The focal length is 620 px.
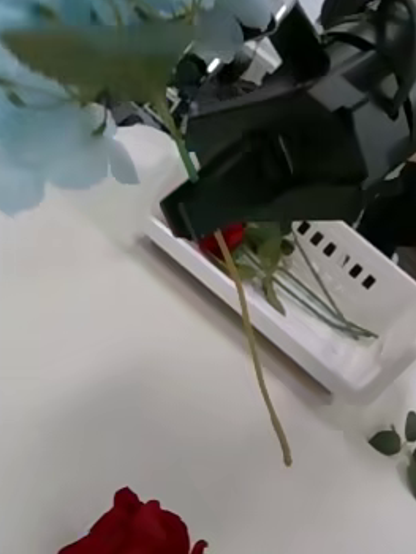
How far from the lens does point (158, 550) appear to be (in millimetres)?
339

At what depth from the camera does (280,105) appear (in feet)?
0.974

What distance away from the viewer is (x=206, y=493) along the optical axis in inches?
19.14

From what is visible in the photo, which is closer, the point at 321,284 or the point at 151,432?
the point at 151,432

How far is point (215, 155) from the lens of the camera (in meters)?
0.302

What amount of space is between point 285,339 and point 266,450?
0.163 m

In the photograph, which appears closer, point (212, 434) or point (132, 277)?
point (212, 434)

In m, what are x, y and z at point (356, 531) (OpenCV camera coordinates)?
(0.138, 0.236, 0.555)

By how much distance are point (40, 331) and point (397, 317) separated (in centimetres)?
54.5

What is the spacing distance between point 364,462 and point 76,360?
0.337 metres

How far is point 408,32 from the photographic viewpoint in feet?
1.060

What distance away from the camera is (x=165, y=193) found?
0.751 meters

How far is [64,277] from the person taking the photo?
61.3 centimetres

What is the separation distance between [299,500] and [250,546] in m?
0.093

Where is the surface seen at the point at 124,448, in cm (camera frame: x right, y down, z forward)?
(-6.5, 13.4, 47.4)

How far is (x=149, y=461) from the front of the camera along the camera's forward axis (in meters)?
0.480

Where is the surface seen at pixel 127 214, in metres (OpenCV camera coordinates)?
(-0.103, -0.078, 0.802)

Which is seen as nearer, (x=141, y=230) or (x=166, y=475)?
(x=166, y=475)

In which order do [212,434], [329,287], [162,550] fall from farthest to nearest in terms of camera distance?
[329,287] > [212,434] > [162,550]

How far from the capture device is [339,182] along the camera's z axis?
29.9 centimetres

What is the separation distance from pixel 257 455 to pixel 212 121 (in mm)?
350

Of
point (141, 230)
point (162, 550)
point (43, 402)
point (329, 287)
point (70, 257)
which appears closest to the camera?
point (162, 550)

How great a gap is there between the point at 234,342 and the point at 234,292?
0.194ft
